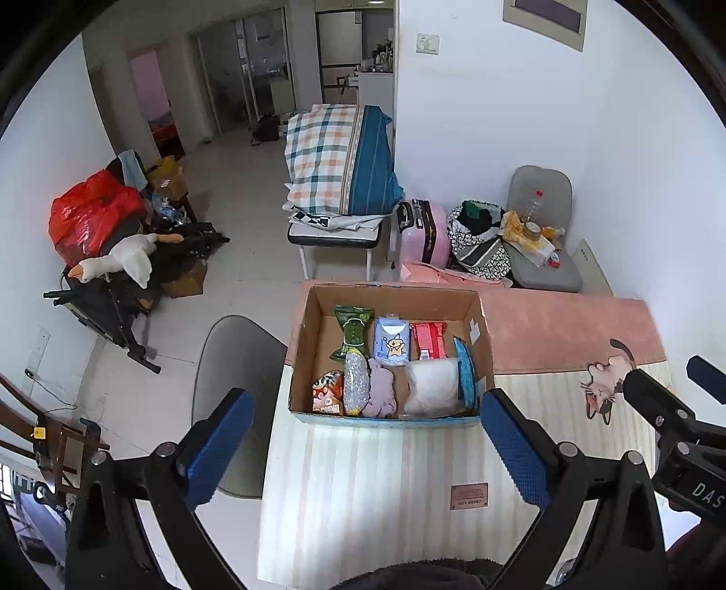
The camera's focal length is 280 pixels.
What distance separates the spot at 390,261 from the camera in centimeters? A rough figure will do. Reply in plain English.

It's about 165 cm away.

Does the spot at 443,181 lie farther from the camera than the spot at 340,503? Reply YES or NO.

YES

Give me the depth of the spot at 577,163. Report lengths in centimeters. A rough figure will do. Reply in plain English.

Estimated at 92 cm.

